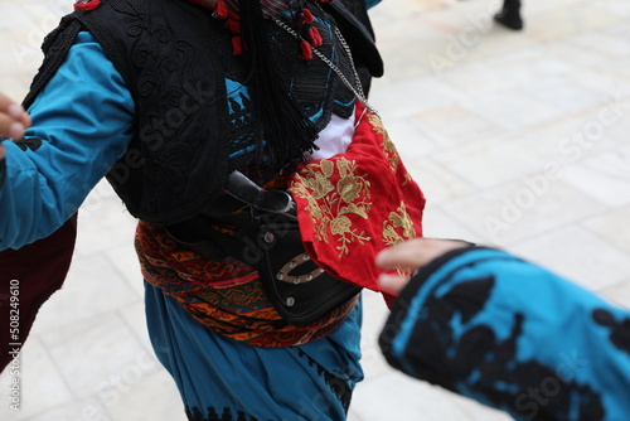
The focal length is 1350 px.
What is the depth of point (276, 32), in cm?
174.1
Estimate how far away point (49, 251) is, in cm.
174.9
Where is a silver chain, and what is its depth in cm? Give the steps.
Location: (334, 66)
Edges: (272, 17), (377, 111)
Apparent size = sqrt((377 - 272)^2 + (111 - 17)^2) = 141 px
Actual size ≈ 19.3 cm
Distance = focal length * actual size / apparent size = 1350 * 19.3 / 141 = 184.8 cm
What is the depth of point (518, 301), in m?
1.236
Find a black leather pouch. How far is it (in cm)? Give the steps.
Location: (292, 271)
Edges: (253, 216), (325, 313)
Apparent size = sqrt((325 - 253)^2 + (313 - 216)^2) = 121 px
Actual size ≈ 16.2 cm
Distance = focal length * actual size / apparent size = 1350 * 16.2 / 121 = 180.7 cm
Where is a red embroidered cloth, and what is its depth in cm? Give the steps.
Location: (357, 203)
Edges: (342, 279), (377, 117)
Apparent size = sqrt((377 - 342)^2 + (279 - 117)^2) = 166 px
Actual size ≈ 21.4 cm
Distance = focal length * actual size / apparent size = 1350 * 21.4 / 166 = 174.0 cm
